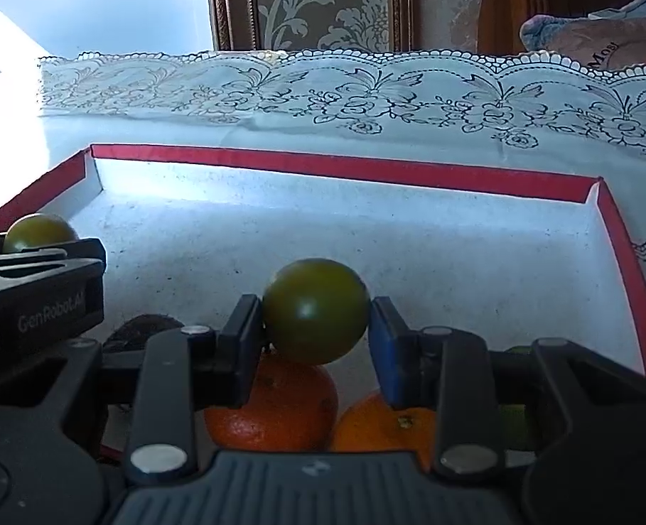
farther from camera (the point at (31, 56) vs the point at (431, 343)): point at (31, 56)
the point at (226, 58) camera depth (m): 0.575
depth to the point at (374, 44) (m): 0.959
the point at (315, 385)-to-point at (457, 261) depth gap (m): 0.088
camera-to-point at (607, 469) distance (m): 0.055
